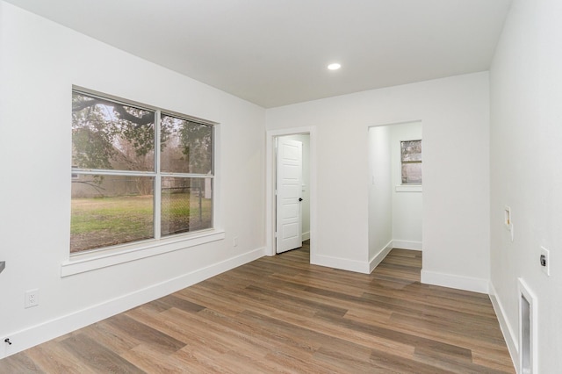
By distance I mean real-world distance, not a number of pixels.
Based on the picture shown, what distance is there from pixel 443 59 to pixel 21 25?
374 cm

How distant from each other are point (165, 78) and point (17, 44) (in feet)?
4.18

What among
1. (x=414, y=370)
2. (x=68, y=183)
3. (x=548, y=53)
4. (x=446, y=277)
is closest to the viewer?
(x=548, y=53)

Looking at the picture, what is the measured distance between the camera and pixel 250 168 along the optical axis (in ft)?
14.8

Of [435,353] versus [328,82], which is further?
[328,82]

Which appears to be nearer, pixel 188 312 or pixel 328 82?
pixel 188 312

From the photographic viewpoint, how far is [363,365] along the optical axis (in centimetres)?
191

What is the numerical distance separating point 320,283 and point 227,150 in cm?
222

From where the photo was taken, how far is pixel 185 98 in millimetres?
3396

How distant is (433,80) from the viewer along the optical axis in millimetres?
3471

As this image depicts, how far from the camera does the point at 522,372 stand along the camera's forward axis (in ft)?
5.46

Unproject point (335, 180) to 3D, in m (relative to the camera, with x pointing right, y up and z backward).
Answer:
(0.82, 0.10, -4.14)

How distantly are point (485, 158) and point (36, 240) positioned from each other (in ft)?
14.5

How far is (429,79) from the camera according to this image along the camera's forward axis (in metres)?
3.47

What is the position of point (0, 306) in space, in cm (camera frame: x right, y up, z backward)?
(-201, -86, -200)

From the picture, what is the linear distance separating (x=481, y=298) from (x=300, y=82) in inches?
128

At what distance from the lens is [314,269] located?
159 inches

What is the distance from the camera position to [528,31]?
162 cm

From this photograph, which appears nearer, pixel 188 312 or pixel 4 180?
pixel 4 180

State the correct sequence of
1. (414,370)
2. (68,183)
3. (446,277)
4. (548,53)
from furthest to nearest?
(446,277) > (68,183) > (414,370) > (548,53)

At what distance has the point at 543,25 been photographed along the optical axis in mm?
1363

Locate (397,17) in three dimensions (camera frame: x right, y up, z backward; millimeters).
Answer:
(920, 1337, -2203)

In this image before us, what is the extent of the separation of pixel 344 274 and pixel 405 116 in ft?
7.43
